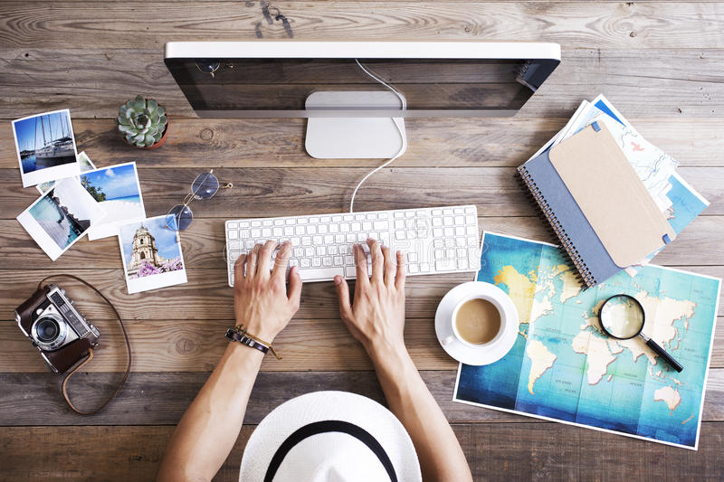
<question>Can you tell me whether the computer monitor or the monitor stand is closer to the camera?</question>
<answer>the computer monitor</answer>
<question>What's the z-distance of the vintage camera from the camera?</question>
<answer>about 88.7cm</answer>
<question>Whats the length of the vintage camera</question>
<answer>about 13.2cm</answer>
